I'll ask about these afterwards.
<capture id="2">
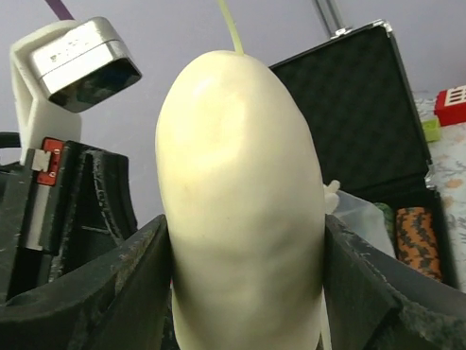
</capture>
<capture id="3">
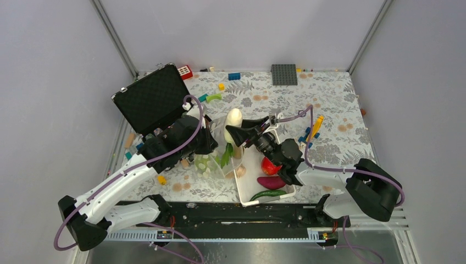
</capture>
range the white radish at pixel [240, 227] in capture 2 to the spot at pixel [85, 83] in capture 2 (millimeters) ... 127
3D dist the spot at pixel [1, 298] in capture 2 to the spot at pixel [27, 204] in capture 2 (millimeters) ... 41
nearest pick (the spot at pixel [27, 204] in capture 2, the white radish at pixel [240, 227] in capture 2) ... white radish at pixel [240, 227] in capture 2
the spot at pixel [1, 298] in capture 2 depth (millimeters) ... 175
